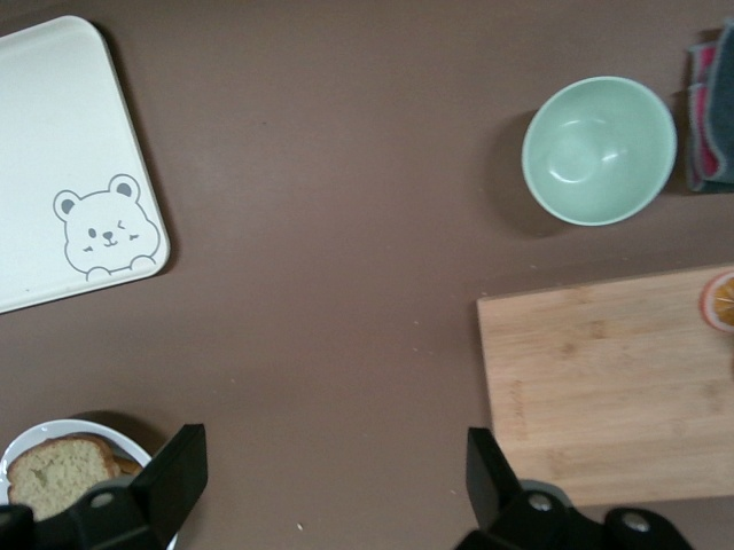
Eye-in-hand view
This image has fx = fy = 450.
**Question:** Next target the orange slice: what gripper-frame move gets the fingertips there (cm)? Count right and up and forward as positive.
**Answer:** [33.7, 1.2, 24.6]

